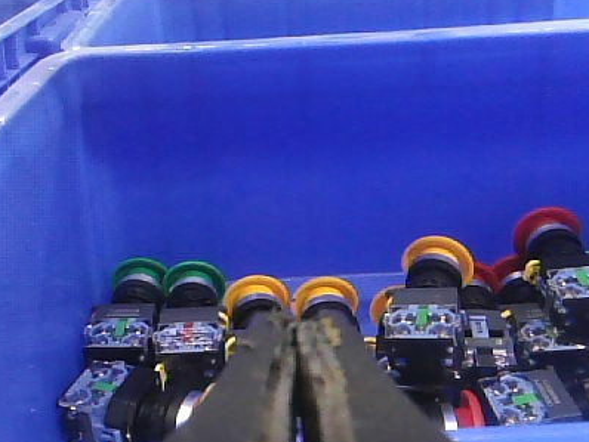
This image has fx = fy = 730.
Prompt: Depth estimate for pixel (213,277), please. Give it in centimetres. Answer in JSON.
Response: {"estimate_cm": 43.2}

Prompt: What's the camera depth reading for pixel (240,408) (centimetres)? Answer in JSON.
Response: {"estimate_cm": 8.3}

Prompt: Find the depth of the packed red-capped push button @ (546,229). Give it in centimetres. Answer in JSON.
Response: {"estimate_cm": 40.9}

